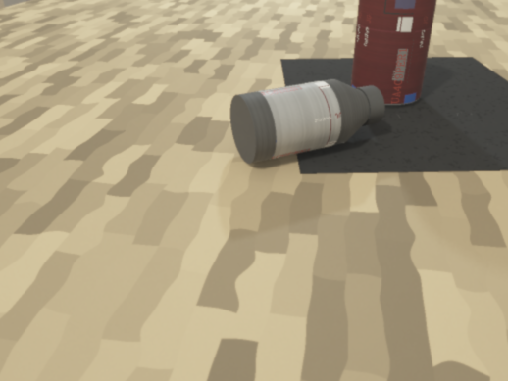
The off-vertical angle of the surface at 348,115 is 17 degrees.
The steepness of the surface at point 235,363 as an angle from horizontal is 0 degrees.
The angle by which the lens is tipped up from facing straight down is 57 degrees.
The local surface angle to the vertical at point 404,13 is 0 degrees.
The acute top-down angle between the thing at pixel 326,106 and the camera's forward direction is 68 degrees.
